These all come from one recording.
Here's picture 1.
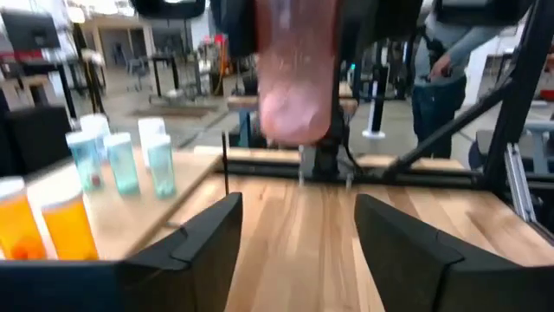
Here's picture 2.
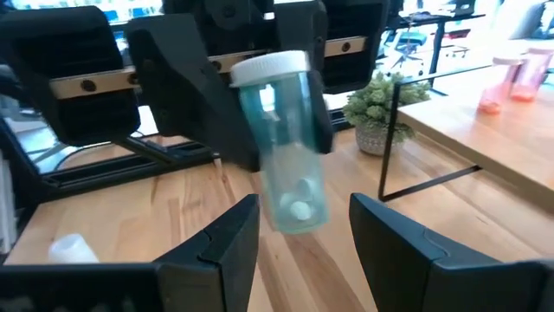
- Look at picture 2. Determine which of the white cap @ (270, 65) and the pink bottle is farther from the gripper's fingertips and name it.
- the pink bottle
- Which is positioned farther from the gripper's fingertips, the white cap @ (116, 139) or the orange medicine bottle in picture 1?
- the white cap
